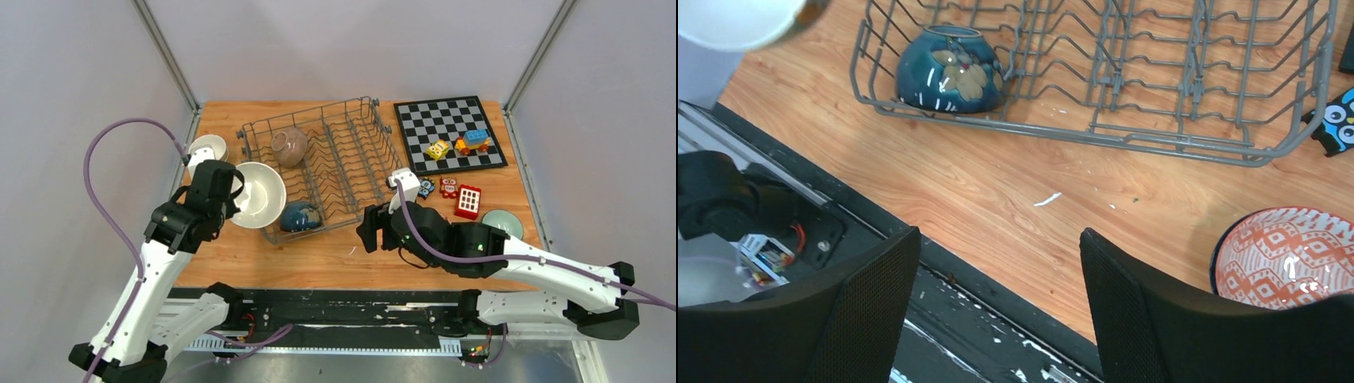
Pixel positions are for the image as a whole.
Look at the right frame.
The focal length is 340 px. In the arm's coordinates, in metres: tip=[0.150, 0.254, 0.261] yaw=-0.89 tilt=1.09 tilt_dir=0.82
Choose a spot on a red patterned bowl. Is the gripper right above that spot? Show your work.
Red patterned bowl: pixel (1286, 258)
Spot straight below the gripper: (1066, 251)
Error right in the picture: about 0.200 m
Error up in the picture: about -0.010 m
Picture right, in the arm's axes = (cos(yaw), sin(yaw)) = (cos(-0.89), sin(-0.89)) = (0.629, -0.777)
Picture up, in the arm's axes = (-sin(yaw), cos(yaw)) = (0.777, 0.629)
Move = error right * picture right + error up * picture up = 0.200 * (0.629, -0.777) + (-0.010) * (0.777, 0.629) = (0.118, -0.162) m
Goal = tip + move = (0.150, 0.254) + (0.118, -0.162) = (0.268, 0.092) m
Length of the move = sqrt(0.118^2 + (-0.162)^2) = 0.200 m
Lined up (within 0.02 m)? 0.200 >= 0.02, so no
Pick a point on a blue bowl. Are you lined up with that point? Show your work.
Blue bowl: pixel (951, 67)
Spot straight below the gripper: (1066, 251)
Error right in the picture: about -0.090 m
Error up in the picture: about 0.169 m
Picture right, in the arm's axes = (cos(yaw), sin(yaw)) = (cos(-0.89), sin(-0.89)) = (0.629, -0.777)
Picture up, in the arm's axes = (-sin(yaw), cos(yaw)) = (0.777, 0.629)
Move = error right * picture right + error up * picture up = -0.090 * (0.629, -0.777) + 0.169 * (0.777, 0.629) = (0.075, 0.176) m
Goal = tip + move = (0.150, 0.254) + (0.075, 0.176) = (0.225, 0.430) m
Length of the move = sqrt(0.075^2 + 0.176^2) = 0.191 m
Lined up (within 0.02 m)? 0.191 >= 0.02, so no
